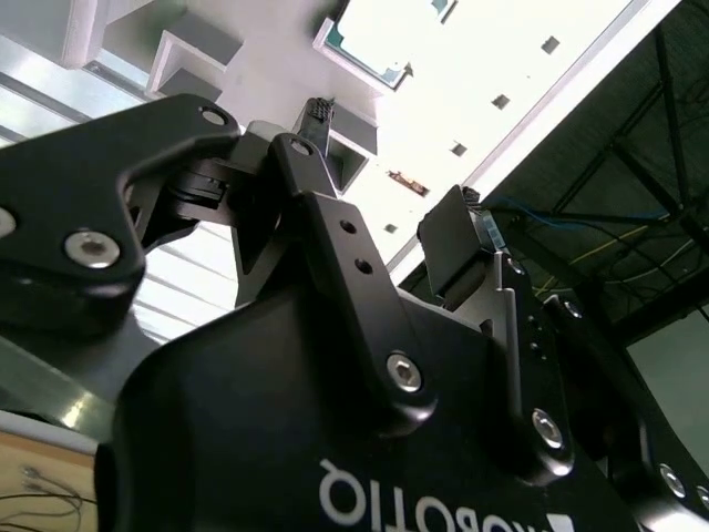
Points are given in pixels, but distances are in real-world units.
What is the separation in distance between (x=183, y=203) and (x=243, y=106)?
18.8 cm

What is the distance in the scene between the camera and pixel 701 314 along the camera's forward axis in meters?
1.040

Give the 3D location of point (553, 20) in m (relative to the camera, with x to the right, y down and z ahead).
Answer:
(0.114, -0.139, 0.247)

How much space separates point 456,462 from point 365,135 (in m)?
0.222

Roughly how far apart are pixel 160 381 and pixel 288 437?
0.062 ft

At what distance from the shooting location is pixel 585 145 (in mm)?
1136

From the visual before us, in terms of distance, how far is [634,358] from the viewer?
47.01 inches

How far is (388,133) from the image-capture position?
0.288 meters

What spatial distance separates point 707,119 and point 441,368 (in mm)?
1397

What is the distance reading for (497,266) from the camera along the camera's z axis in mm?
124

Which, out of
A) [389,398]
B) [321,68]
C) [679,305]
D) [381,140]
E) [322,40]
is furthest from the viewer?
[679,305]

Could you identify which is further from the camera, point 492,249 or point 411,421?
point 492,249

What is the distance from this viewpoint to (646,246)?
133.5cm

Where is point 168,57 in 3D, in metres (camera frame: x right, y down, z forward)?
(-0.094, -0.106, 0.223)

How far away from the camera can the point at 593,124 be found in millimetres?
1098

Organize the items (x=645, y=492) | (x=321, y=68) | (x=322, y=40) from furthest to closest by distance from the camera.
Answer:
(x=321, y=68) > (x=322, y=40) > (x=645, y=492)

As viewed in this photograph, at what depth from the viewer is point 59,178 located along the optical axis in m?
0.069

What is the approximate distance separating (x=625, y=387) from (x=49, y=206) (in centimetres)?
12.5

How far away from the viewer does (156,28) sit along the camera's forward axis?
0.247m

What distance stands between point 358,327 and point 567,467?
0.044 meters

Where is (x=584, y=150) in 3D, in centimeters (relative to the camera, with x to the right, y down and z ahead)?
(60.9, -30.0, 114.3)

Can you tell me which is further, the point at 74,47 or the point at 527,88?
the point at 527,88
